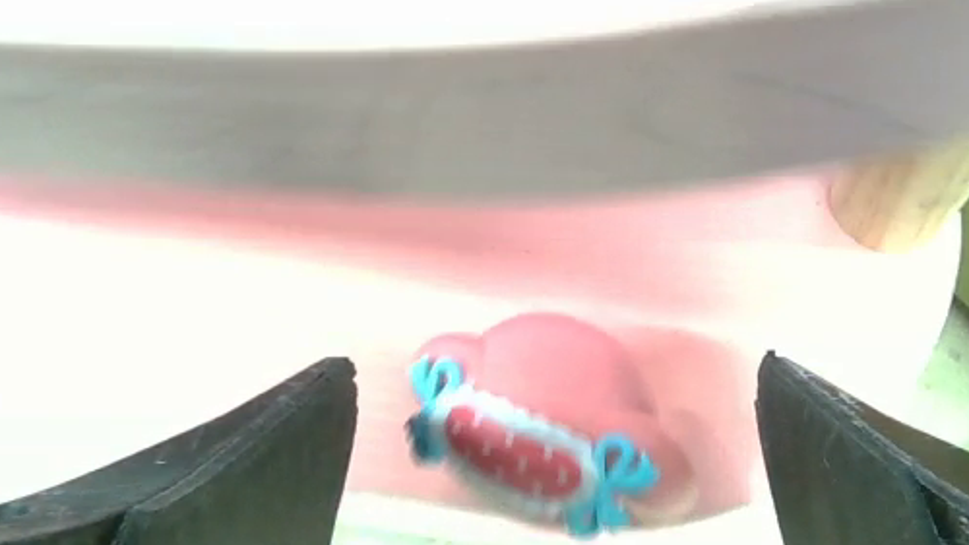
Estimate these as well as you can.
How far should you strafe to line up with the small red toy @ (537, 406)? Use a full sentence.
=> The horizontal offset in the image from the tool tip to the small red toy @ (537, 406) is 2 millimeters left.
